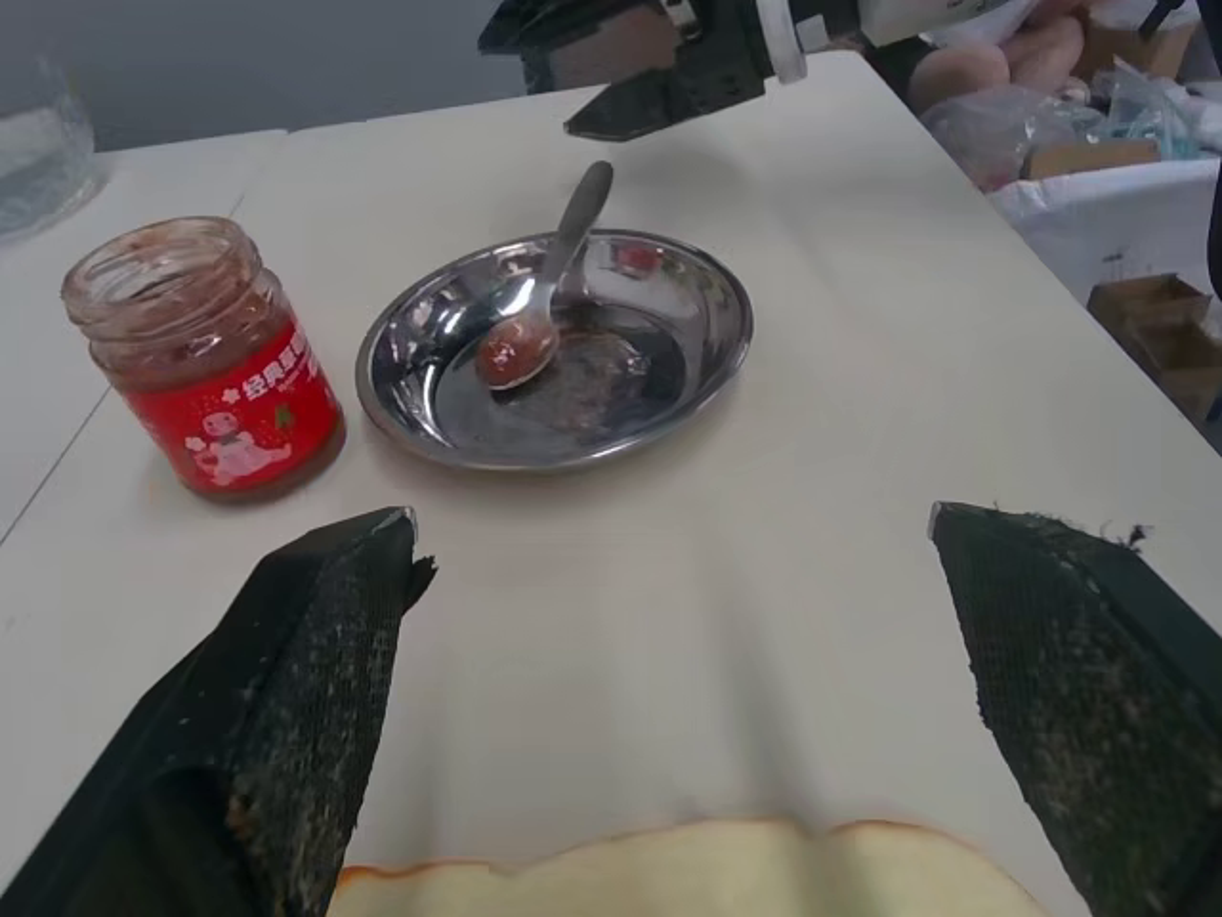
Of the jar and the spoon, the camera is closer to the jar.
End to end, the jar spans about 9.0 cm.
To grasp the jar, the gripper must open about 5.7 cm.
A string stretched from the spoon to the jar would measure 14.2 cm.
